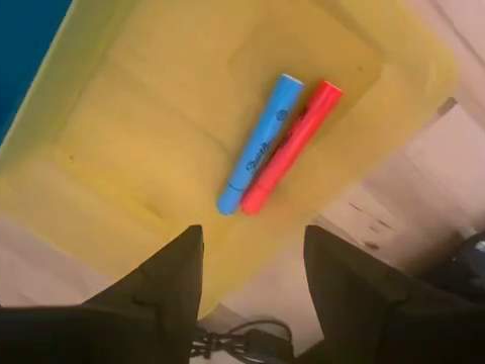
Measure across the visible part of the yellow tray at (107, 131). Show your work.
Physical span ≈ 21.0 cm
Edges: (56, 37), (347, 186)
Span in the image = sqrt((347 - 56)^2 + (186 - 37)^2) = 327 px
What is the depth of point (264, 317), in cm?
34.9
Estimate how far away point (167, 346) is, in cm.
6.3
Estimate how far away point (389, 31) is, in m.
0.22
